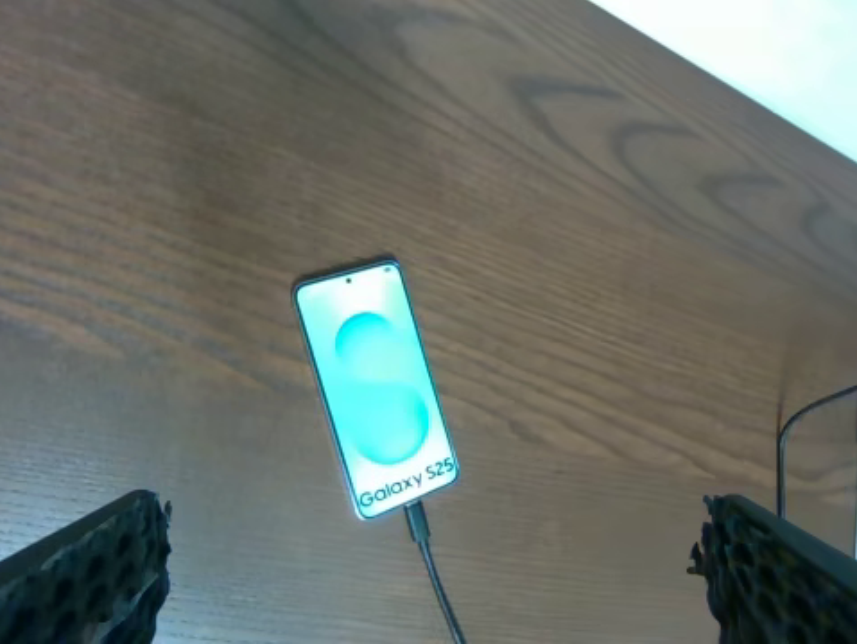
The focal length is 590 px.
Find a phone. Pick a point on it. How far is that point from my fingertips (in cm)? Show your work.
Where the fingertips would meet: pixel (427, 528), depth ≈ 9.5 cm
Phone: pixel (354, 305), depth ≈ 35.2 cm
Forward = object depth − fingertip depth = 35.2 − 9.5 = 25.7 cm
Right of the fingertips ≈ -4.7 cm
Down from the fingertips ≈ -4.3 cm
Distance = √(forward² + right² + down²) = √(25.7² + (-4.7)² + (-4.3)²) = 26.5 cm
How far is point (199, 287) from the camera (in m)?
0.323
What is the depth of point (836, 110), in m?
0.542
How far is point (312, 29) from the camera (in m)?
0.363
